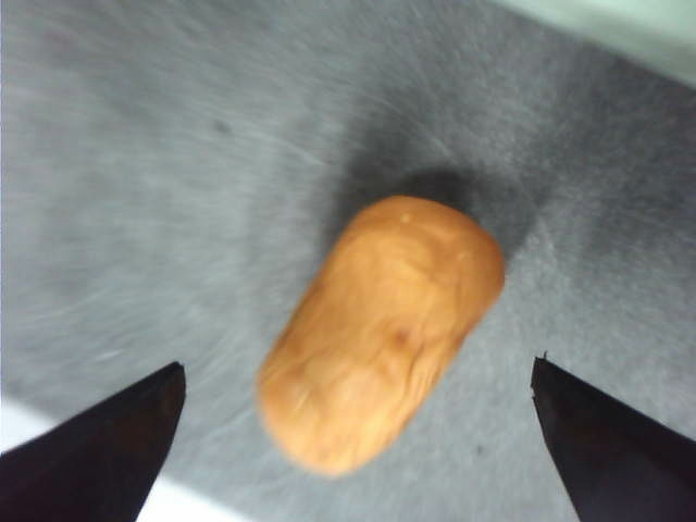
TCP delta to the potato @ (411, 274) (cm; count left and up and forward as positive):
-1, 2, 1
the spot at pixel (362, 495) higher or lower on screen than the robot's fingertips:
lower
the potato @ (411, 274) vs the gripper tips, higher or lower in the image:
higher
